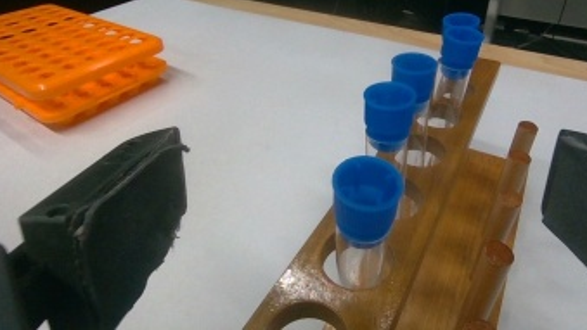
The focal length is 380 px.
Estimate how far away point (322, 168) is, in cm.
27.7
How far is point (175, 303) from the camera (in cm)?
19.5
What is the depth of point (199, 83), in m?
0.394
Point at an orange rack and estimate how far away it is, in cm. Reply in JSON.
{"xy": [61, 61], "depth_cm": 34.3}
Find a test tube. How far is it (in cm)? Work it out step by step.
Position in the image: (367, 178)
Opposite edges: (367, 156), (367, 287)
Size in the image = 287 - 156 = 131 px
Real size ≈ 3.9 cm
Depth = focal length * real size / size in the image = 380 * 3.9 / 131 = 11.3 cm
